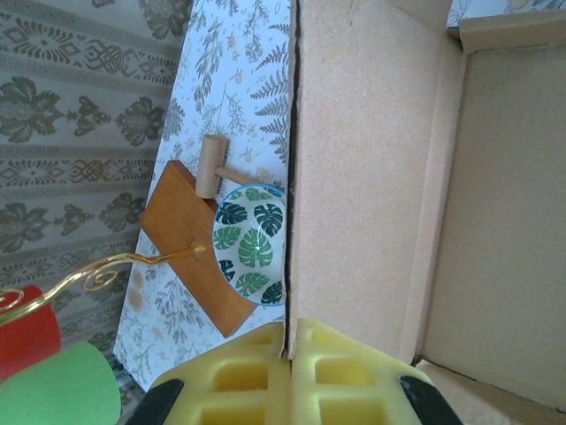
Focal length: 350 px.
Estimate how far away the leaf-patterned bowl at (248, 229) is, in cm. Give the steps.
Actual size ≈ 11.8 cm
Opposite edges: (248, 185), (248, 299)
Apparent size = 299 - 185 = 114 px
Distance from the camera = focal length × actual size / apparent size = 350 × 11.8 / 114 = 36.2 cm
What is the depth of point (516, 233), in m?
0.244
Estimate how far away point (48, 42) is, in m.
0.337
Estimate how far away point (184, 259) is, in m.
0.459
